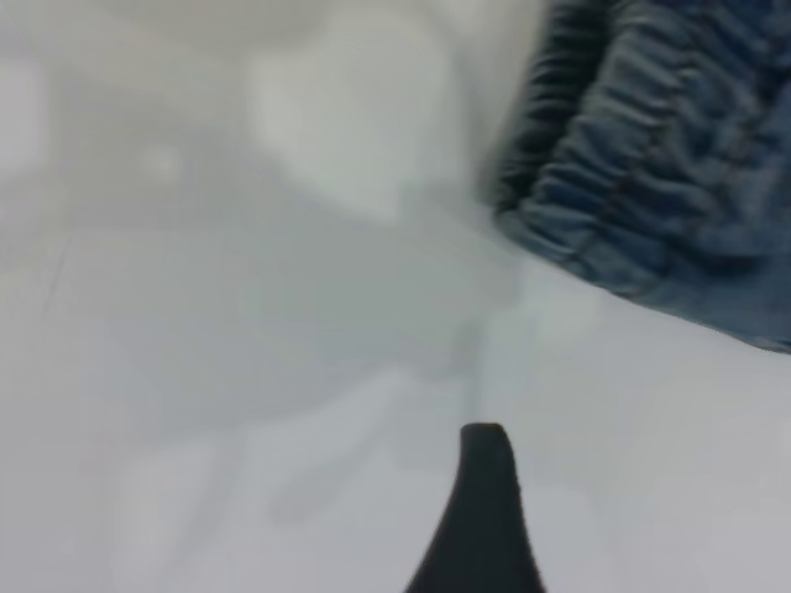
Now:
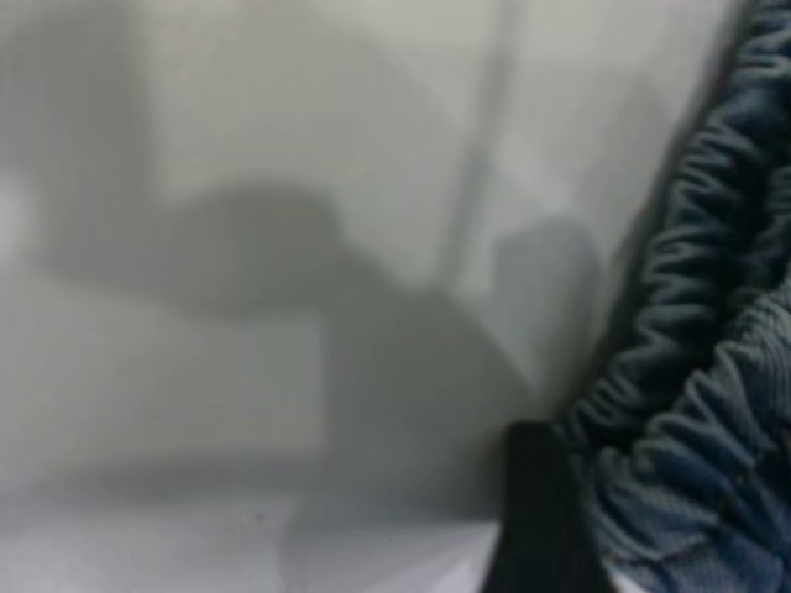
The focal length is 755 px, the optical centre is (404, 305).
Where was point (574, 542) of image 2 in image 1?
on the gripper
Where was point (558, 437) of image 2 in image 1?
on the gripper
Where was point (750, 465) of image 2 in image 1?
moved
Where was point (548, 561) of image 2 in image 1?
on the gripper
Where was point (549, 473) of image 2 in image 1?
on the gripper
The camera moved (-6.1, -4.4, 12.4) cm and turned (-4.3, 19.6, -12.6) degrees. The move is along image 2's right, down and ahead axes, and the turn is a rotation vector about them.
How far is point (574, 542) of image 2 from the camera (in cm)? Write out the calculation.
Match in image 1: it moves with the camera, so can't triangulate
Depth by eye ≈ 9.0 cm
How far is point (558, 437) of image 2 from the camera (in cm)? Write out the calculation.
Match in image 1: it moves with the camera, so can't triangulate
Depth by eye ≈ 12.0 cm
